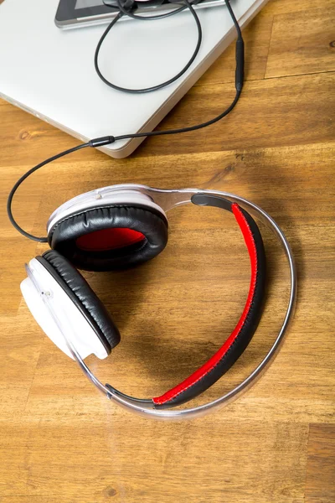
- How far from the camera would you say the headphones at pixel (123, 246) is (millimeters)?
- ~704 mm
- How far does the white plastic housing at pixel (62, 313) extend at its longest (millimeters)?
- ~82 mm
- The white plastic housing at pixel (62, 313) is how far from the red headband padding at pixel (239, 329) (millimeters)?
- ~123 mm
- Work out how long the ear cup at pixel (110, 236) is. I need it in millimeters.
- ~87 mm
